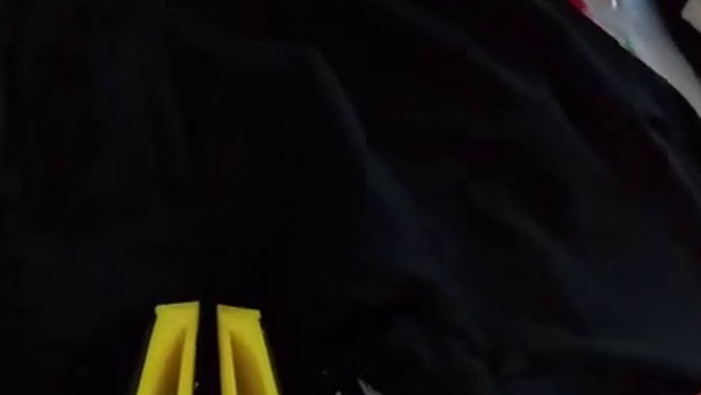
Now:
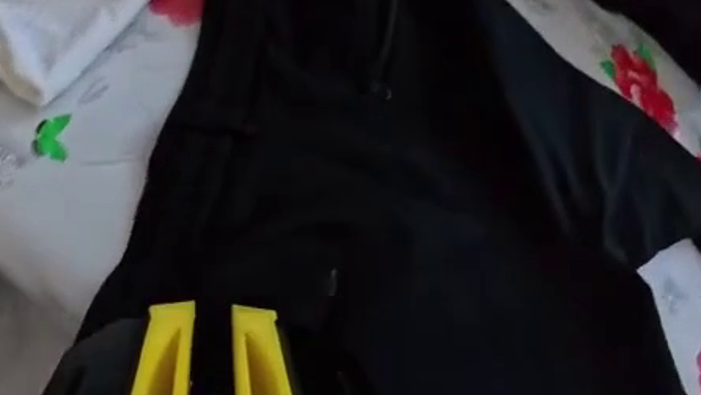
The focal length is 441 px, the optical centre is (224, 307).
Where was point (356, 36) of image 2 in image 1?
[102, 36]
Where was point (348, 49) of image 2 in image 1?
[90, 61]
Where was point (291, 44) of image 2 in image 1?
[2, 85]
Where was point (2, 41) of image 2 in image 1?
out of view
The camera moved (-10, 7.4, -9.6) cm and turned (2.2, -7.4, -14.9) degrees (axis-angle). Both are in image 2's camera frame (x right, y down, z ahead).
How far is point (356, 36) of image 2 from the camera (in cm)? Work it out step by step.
In image 1: (102, 36)
Lens distortion: too large to triangulate
Estimated depth ≈ 29.2 cm
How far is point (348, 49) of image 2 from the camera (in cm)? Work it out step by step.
In image 1: (90, 61)
Lens distortion: too large to triangulate
Estimated depth ≈ 29.0 cm
